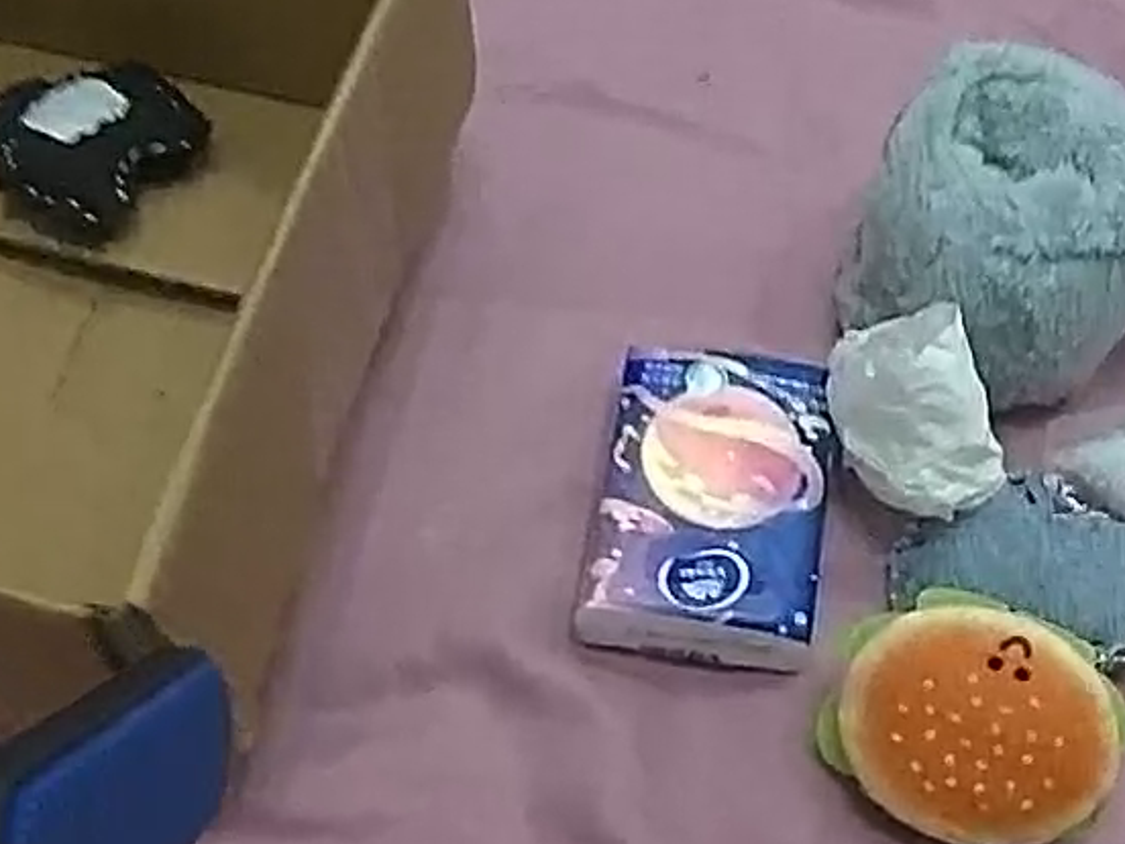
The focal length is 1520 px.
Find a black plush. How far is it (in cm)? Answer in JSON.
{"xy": [88, 147], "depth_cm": 35.2}
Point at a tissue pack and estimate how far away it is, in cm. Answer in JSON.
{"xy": [710, 504], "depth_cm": 32.8}
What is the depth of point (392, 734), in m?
0.30
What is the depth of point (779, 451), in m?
0.34
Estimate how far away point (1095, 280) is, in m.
0.34
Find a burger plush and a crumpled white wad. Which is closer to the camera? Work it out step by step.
Burger plush: at (975, 728), depth ≈ 28.2 cm
Crumpled white wad: at (920, 412), depth ≈ 32.1 cm
Compare the depths: 28.2 < 32.1
Answer: burger plush
